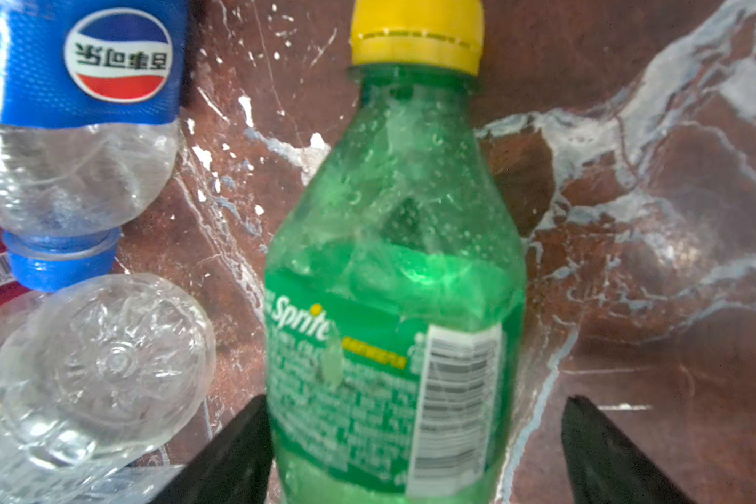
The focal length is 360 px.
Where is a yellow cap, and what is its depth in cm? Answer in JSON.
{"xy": [419, 13], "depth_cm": 7.2}
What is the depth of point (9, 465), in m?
0.115
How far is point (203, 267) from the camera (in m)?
0.153
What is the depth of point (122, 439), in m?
0.115
